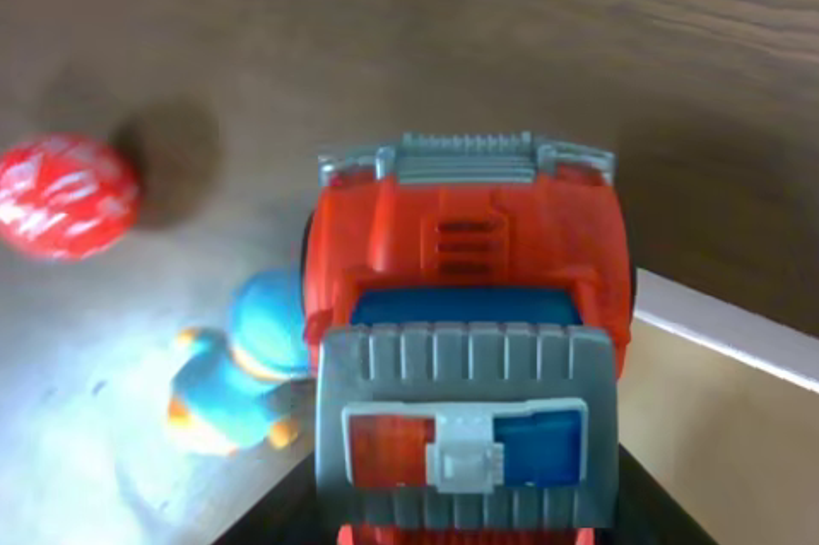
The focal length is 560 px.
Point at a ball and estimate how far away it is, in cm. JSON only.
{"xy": [62, 197], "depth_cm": 26.2}
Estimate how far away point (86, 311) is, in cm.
34.0
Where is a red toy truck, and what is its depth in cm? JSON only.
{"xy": [464, 293], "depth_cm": 8.6}
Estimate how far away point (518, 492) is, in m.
0.07
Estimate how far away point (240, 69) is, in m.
0.28
